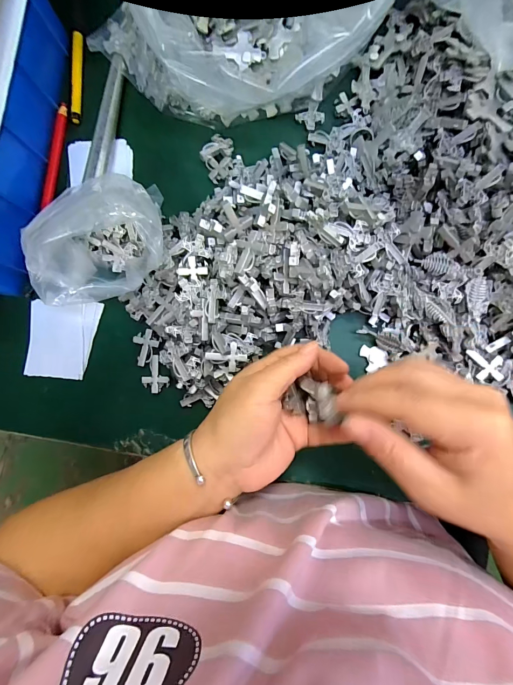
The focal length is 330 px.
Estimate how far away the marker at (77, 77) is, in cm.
32.4
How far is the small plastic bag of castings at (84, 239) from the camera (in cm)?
26.8
